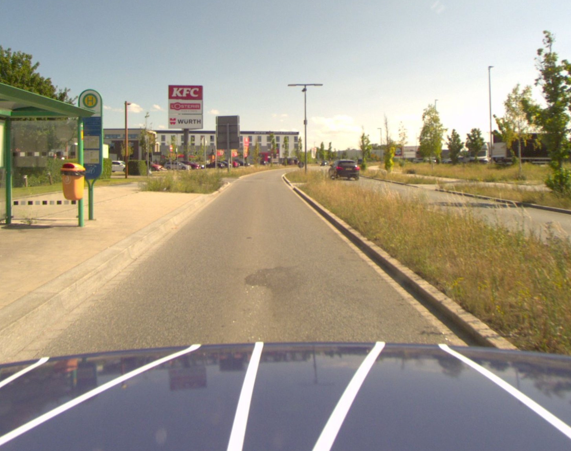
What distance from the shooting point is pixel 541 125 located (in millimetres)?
13043

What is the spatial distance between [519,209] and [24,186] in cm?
2010

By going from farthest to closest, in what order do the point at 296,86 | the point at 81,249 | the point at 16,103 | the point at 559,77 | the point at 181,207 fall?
the point at 296,86
the point at 559,77
the point at 181,207
the point at 81,249
the point at 16,103

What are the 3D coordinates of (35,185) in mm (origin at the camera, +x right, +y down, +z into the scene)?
(-12247, -1911, 16536)

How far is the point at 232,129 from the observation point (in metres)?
35.9

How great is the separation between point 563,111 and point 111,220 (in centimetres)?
1496

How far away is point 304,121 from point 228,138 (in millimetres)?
12715

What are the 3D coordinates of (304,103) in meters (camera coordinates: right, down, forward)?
(1.37, -9.01, 25.36)

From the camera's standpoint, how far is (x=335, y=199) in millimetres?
11738

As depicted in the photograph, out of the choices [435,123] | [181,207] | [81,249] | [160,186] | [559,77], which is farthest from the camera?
[435,123]

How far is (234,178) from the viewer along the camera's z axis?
3066 centimetres

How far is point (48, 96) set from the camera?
52.7ft

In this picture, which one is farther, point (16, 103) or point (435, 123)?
point (435, 123)

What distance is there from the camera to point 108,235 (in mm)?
7162

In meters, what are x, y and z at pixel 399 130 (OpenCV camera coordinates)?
(16.04, -13.68, 50.58)

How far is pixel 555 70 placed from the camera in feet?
40.9

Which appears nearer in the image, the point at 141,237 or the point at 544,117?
the point at 141,237

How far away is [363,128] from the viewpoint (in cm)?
4057

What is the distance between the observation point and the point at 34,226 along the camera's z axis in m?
7.42

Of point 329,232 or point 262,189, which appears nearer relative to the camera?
point 329,232

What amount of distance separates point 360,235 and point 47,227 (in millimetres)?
6665

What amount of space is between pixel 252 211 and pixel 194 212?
189 centimetres

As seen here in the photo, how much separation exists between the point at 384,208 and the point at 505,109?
22.2 meters
